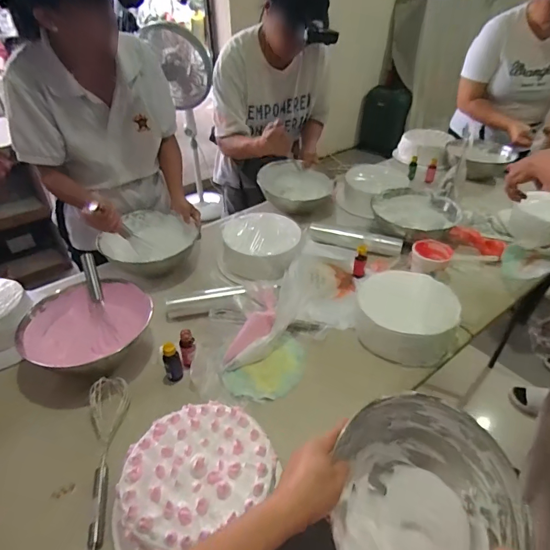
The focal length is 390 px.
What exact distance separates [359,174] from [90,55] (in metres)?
0.821

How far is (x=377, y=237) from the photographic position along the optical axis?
1045 mm

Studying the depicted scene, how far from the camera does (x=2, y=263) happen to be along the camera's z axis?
2022 mm

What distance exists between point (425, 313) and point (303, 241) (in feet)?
1.190

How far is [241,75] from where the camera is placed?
119.0 centimetres

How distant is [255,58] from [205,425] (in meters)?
1.064

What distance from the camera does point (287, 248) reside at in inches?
37.64

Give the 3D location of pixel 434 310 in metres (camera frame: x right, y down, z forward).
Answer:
(0.311, 0.069, 0.765)

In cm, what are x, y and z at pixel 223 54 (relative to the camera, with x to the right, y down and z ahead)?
(-15.6, -66.6, 118.9)

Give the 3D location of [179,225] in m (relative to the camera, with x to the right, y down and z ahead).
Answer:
(-0.256, -0.132, 1.048)

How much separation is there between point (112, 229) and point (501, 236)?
3.388ft

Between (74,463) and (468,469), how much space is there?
0.568 meters

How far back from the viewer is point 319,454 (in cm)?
40.9

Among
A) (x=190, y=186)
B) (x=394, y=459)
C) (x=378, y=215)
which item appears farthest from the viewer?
(x=190, y=186)

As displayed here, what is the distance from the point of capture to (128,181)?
1034 mm

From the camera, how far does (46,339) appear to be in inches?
29.61

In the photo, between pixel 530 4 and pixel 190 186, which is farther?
pixel 190 186

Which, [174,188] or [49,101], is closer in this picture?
[49,101]

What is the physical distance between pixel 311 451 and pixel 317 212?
2.852ft

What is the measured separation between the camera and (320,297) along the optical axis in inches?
36.21

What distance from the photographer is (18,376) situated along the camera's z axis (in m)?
0.743

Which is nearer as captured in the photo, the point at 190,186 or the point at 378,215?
the point at 378,215

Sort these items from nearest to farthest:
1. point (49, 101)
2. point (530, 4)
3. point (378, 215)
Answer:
1. point (49, 101)
2. point (378, 215)
3. point (530, 4)
